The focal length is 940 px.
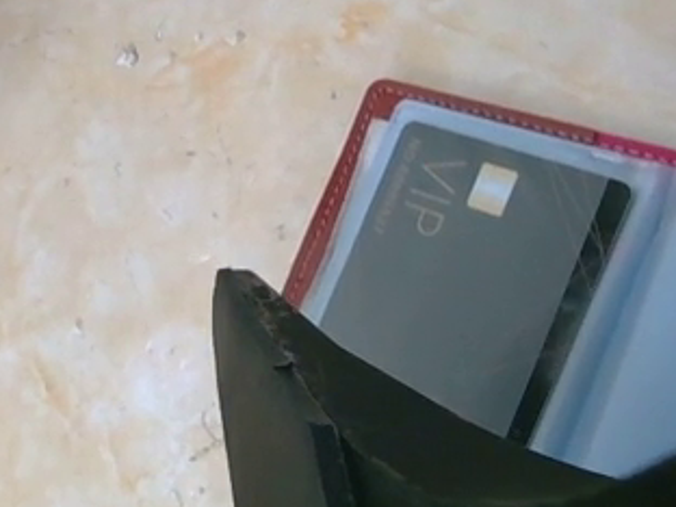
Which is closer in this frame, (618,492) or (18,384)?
(618,492)

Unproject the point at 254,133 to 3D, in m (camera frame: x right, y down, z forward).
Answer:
(-0.024, -0.035, 0.272)

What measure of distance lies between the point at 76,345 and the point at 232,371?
16.8 centimetres

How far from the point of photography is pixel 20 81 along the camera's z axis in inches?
12.83

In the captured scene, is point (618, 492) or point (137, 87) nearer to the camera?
point (618, 492)

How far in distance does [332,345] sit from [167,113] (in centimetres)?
19.2

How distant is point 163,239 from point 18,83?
99 mm

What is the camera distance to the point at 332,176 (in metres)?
0.251

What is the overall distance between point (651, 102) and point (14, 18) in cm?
22.6

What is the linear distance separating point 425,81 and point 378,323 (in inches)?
2.57

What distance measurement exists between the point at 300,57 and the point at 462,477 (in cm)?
20.9

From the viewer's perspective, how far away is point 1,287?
0.307m

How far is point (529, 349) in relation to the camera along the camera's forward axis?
0.216 m

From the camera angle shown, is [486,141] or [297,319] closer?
[297,319]

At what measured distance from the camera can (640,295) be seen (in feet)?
0.686

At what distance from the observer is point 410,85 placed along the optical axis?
24.4 cm

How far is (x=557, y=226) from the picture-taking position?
8.61 inches

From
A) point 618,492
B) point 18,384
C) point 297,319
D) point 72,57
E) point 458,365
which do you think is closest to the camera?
point 618,492

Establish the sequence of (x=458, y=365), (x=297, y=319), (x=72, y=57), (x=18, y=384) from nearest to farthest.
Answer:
(x=297, y=319), (x=458, y=365), (x=18, y=384), (x=72, y=57)

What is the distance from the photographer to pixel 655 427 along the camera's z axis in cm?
20.2

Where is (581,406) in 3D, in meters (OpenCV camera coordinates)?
(0.047, 0.030, 0.210)

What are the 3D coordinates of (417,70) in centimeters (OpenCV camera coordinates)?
(2.0, -4.8, 25.3)

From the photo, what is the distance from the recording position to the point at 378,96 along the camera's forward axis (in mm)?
250
